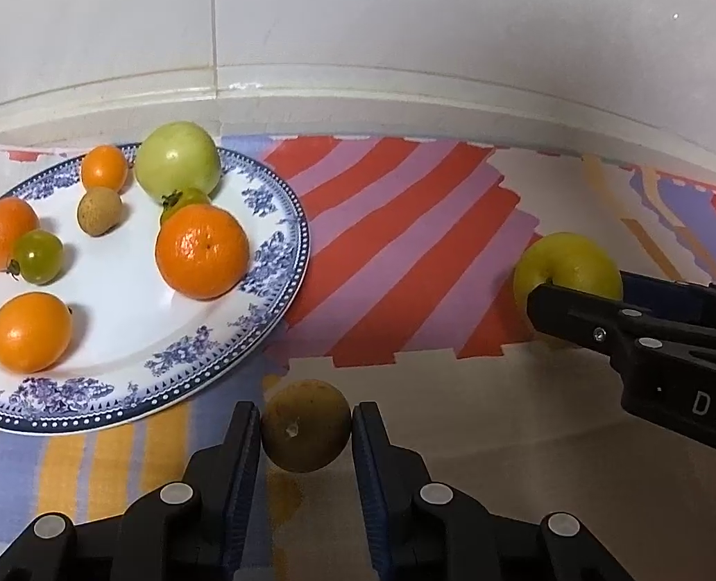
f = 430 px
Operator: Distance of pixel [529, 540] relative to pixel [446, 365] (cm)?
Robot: 11.1cm
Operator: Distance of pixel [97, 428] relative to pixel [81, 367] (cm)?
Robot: 3.7cm
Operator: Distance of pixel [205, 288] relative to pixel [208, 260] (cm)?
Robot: 1.2cm
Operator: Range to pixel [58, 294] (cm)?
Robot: 17.0cm
